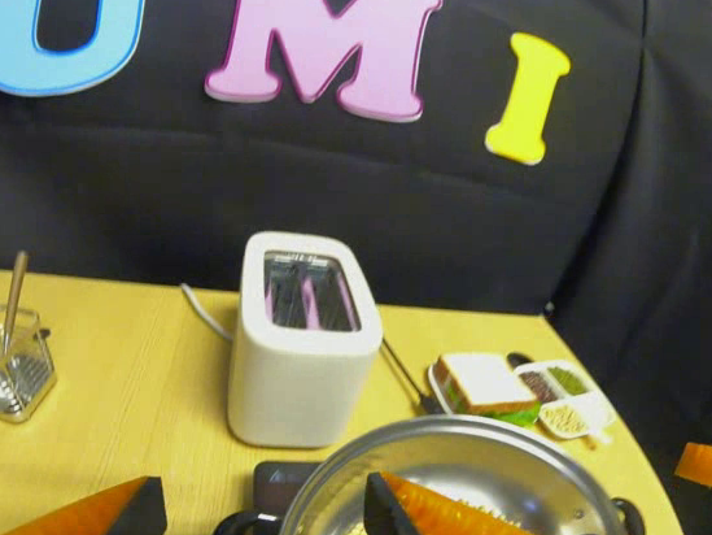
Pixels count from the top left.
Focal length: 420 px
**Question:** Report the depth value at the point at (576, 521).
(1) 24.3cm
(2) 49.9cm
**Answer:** 1

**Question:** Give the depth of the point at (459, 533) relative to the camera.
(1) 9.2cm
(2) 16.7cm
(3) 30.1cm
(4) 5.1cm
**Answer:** 1

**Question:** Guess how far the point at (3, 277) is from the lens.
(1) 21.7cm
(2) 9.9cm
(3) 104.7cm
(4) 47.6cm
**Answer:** 4

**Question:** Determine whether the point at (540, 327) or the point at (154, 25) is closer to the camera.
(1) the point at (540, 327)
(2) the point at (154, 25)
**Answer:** 2

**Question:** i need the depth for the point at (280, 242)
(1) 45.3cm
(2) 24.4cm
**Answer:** 1

